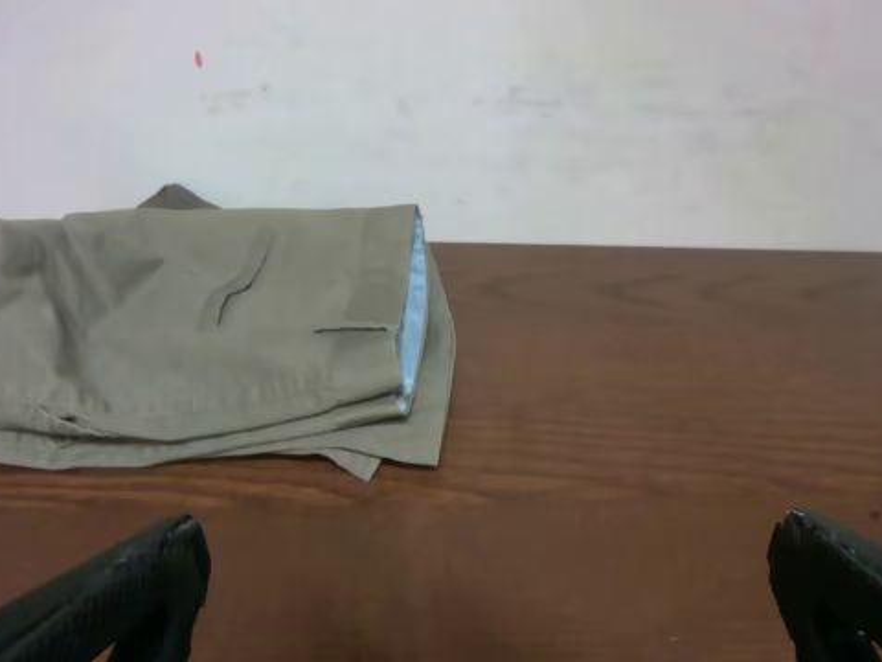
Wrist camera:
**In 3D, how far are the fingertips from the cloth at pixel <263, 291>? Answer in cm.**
34.1 cm.

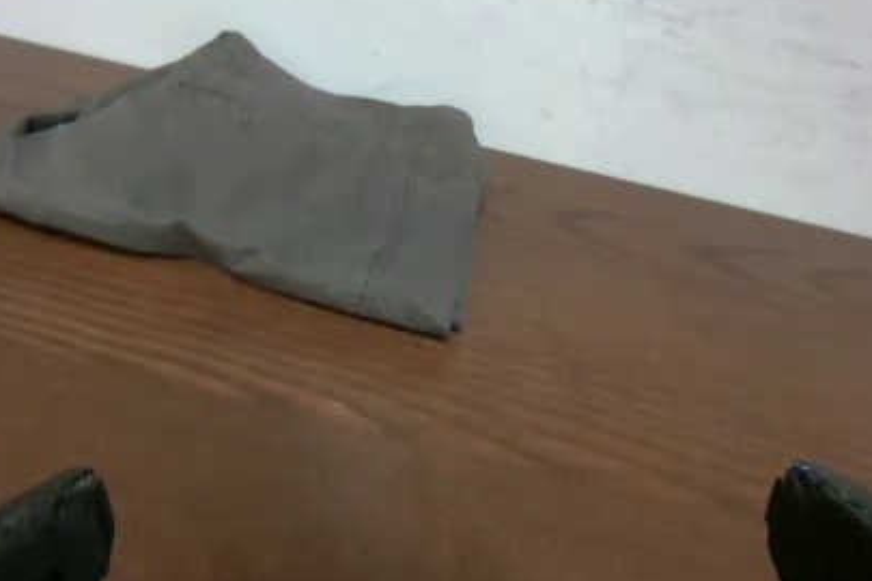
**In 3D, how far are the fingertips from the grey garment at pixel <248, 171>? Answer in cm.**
34.7 cm.

